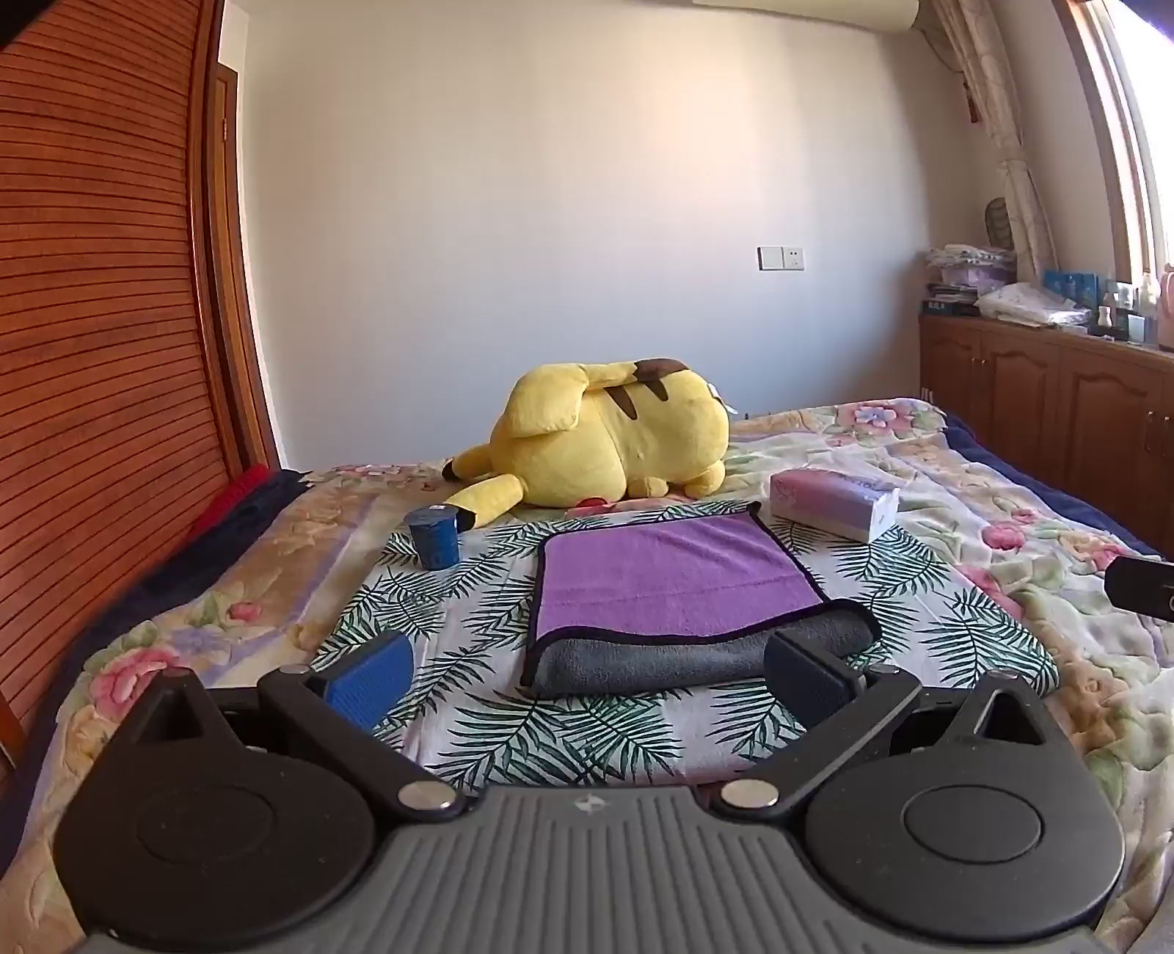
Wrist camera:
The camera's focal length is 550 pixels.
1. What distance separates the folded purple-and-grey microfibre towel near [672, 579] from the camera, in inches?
22.3 in
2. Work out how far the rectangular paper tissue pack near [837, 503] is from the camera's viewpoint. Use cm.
61.3 cm
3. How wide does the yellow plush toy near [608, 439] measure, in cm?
21.2 cm
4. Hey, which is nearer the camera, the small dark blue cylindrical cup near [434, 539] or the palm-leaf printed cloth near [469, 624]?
The palm-leaf printed cloth
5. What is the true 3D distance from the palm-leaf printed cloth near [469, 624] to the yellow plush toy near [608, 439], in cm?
40.8 cm
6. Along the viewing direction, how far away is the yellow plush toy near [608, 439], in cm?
83.6 cm
